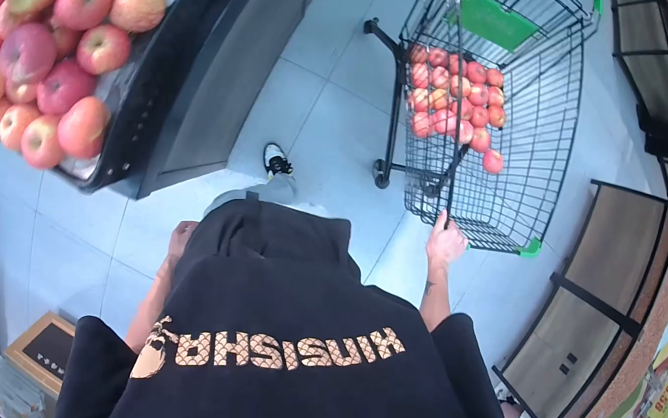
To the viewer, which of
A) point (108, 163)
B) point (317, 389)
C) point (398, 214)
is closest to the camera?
point (317, 389)

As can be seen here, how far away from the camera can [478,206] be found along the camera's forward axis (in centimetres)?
94.5

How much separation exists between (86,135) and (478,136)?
986mm

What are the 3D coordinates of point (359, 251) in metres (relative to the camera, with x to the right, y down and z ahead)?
(0.117, 0.189, 1.354)

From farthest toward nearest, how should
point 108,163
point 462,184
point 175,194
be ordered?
1. point 175,194
2. point 462,184
3. point 108,163

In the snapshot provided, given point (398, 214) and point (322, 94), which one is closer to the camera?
point (322, 94)

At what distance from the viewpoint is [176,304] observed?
243mm

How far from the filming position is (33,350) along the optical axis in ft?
2.49

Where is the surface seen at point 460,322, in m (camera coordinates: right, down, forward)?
(0.172, 0.143, 0.355)

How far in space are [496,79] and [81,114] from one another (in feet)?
3.67

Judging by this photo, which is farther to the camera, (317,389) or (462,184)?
(462,184)

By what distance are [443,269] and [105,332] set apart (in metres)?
0.57

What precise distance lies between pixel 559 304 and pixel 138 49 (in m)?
2.07

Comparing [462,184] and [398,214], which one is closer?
[462,184]

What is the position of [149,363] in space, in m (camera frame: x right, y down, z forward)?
(-0.141, 0.118, 0.179)

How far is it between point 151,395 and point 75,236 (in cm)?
148.6

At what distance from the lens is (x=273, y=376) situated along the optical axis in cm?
20.7

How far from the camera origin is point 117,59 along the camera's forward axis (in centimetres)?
25.9

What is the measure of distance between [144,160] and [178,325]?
1.025 ft

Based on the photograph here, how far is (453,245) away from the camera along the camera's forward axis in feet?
1.98

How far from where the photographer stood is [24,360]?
640 mm

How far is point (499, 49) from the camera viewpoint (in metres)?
0.79

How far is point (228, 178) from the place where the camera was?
4.009 feet
